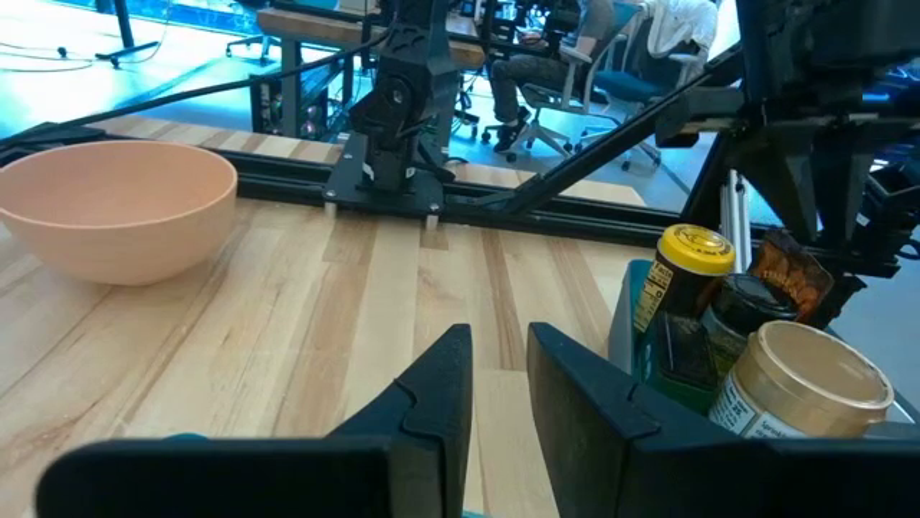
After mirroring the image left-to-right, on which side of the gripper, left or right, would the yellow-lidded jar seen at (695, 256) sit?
left

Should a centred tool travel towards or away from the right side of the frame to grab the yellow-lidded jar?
towards

